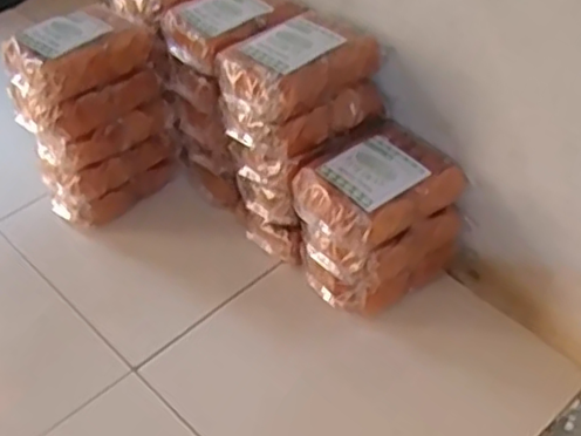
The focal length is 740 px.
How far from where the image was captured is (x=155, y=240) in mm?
1083

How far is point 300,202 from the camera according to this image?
0.889m

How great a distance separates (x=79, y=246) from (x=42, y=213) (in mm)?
95

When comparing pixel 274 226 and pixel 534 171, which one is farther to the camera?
pixel 274 226

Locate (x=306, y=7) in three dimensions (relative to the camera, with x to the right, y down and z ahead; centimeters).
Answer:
(2.1, -28.8, 99.9)

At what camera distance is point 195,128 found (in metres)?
1.060

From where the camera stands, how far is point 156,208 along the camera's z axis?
1132 millimetres

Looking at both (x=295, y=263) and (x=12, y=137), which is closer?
(x=295, y=263)

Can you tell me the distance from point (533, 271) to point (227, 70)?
43.9 cm

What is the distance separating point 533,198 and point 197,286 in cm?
45.1

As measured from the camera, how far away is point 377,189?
848mm

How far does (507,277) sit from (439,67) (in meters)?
0.281

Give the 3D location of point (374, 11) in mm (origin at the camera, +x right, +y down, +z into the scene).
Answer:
(101, -251, 889)

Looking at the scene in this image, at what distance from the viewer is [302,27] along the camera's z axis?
93.2cm

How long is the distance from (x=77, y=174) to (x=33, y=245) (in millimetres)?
141

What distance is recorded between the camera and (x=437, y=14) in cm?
78.6

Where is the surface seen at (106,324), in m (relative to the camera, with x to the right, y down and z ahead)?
(-0.243, 0.139, 0.969)

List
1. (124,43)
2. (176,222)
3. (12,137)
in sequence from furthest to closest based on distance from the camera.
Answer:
(12,137), (176,222), (124,43)

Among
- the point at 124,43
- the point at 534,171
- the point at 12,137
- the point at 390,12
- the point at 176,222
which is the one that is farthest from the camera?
the point at 12,137

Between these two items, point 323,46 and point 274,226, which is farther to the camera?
point 274,226

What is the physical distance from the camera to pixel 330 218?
85.0cm

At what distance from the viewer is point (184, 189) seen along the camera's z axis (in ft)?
3.710

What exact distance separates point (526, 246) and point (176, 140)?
1.817 feet
